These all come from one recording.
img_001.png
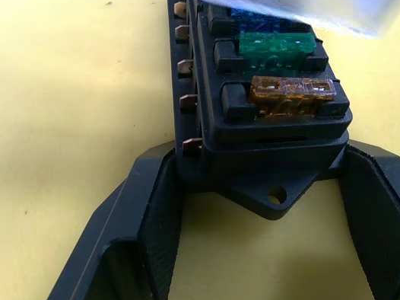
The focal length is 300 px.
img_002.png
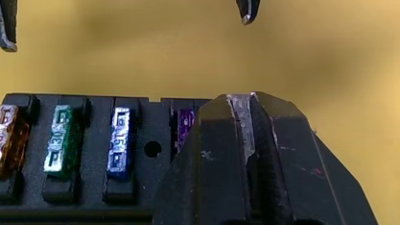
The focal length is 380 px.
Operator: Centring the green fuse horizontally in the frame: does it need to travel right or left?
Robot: right
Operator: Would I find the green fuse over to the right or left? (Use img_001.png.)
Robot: right
